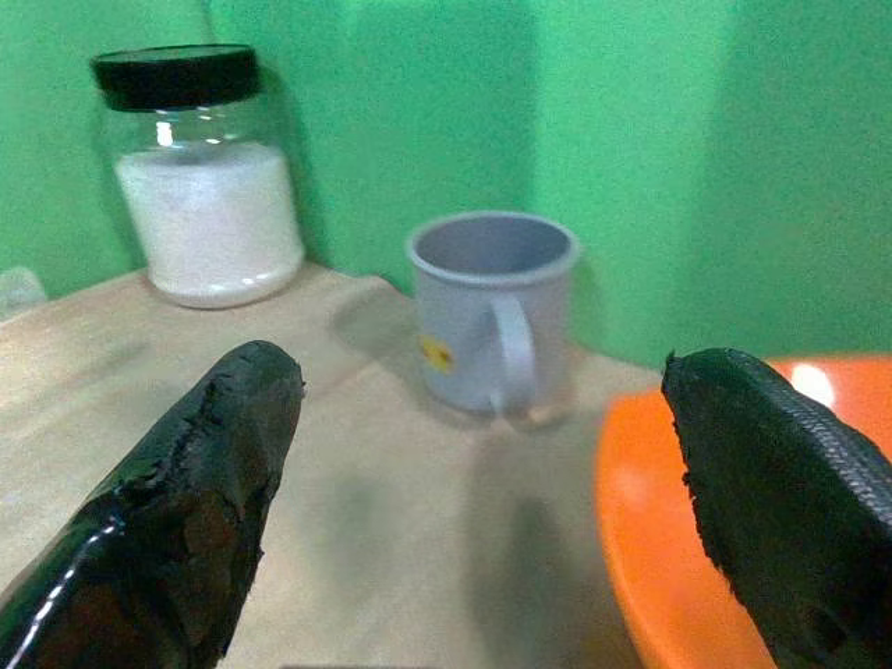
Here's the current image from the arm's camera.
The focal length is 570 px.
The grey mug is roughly 7.4 cm across.
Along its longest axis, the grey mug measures 11.0 cm.
